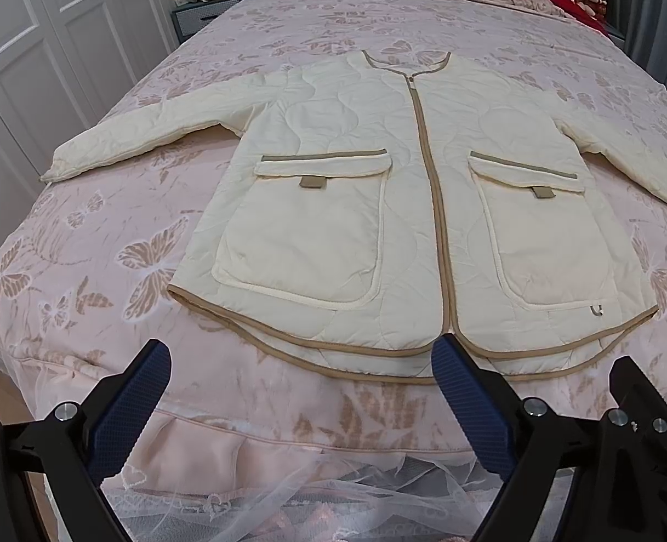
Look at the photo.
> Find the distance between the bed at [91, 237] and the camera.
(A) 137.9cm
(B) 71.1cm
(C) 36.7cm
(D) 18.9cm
C
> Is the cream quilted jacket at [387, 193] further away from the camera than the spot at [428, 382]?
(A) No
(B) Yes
B
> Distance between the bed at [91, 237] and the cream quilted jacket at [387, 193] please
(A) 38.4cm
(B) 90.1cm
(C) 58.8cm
A
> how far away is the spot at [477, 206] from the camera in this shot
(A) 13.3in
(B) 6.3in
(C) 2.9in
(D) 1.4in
A
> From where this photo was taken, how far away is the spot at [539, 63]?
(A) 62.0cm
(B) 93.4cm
A
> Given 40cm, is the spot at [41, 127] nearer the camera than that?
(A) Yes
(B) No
B
